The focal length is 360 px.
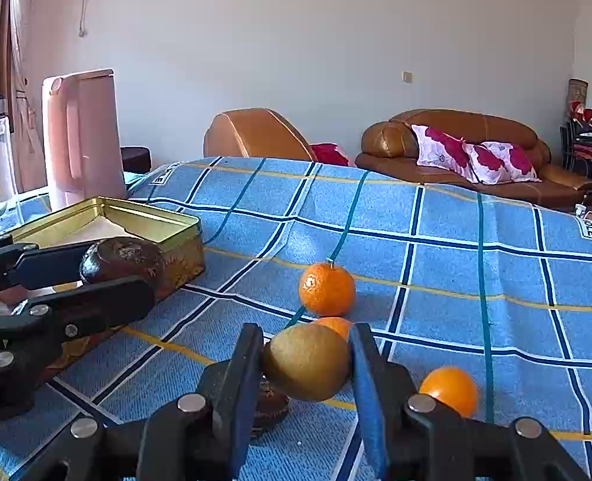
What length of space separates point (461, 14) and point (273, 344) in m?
3.52

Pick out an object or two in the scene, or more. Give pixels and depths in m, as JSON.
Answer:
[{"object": "pink kettle", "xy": [81, 139], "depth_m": 0.442}, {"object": "yellow-green fruit", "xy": [307, 360], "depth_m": 0.102}]

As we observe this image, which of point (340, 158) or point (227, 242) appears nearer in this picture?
point (227, 242)

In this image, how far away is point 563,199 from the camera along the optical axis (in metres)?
2.33

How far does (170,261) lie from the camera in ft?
1.01

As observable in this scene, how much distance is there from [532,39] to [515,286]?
4003mm

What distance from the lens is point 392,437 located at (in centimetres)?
6.9

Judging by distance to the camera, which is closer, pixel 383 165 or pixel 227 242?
pixel 227 242

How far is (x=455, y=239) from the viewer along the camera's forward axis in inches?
14.67

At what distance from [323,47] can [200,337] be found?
2.66 m

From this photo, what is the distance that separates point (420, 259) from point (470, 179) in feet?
7.29

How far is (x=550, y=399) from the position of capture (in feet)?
0.60

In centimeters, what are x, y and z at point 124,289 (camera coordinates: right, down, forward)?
(-6.6, 1.9, 12.6)

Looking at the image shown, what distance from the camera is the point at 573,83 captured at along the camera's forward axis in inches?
121.34

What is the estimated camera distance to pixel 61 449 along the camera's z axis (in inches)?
2.17

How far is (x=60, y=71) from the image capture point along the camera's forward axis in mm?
1953

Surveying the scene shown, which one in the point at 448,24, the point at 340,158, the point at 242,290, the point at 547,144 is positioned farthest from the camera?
the point at 547,144

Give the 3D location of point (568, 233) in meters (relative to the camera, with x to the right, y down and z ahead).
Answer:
(0.322, -0.008, 0.339)
